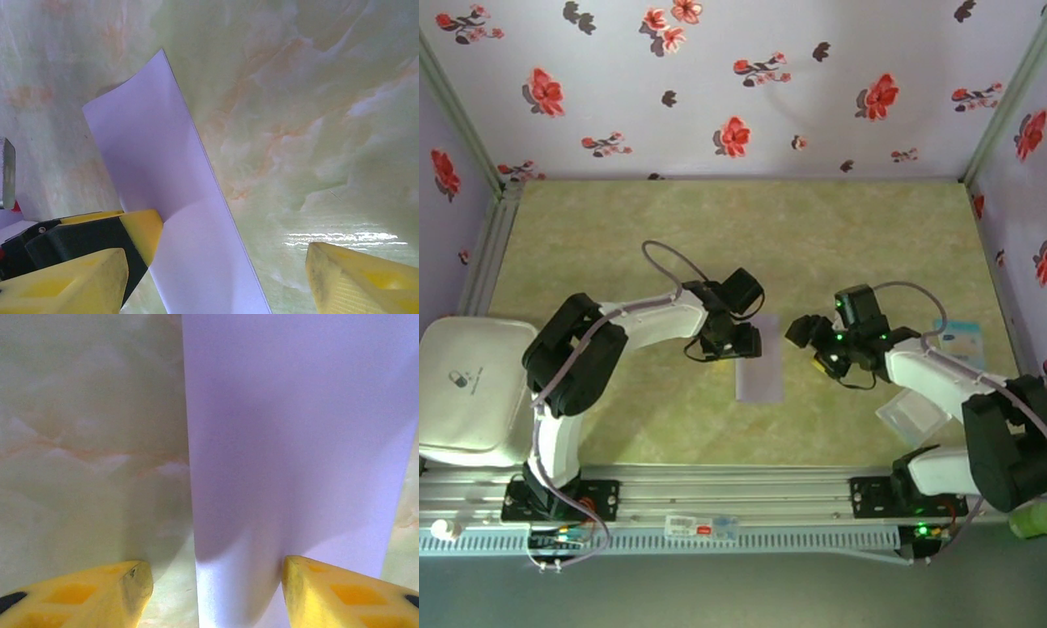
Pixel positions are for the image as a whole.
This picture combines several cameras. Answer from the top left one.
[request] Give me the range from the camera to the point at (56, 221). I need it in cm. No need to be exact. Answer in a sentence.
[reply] The depth of the point at (56, 221) is 20 cm.
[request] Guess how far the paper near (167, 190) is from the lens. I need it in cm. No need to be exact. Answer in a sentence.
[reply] The distance between the lens and the paper near (167, 190) is 19 cm.
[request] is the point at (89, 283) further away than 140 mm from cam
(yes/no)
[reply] no
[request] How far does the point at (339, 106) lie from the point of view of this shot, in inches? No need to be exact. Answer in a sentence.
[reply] The distance from the camera to the point at (339, 106) is 4 in.
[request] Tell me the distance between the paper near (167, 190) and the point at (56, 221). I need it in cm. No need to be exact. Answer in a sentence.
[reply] A straight line from the paper near (167, 190) to the point at (56, 221) would be 9 cm long.
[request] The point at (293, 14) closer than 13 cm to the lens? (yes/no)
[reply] yes
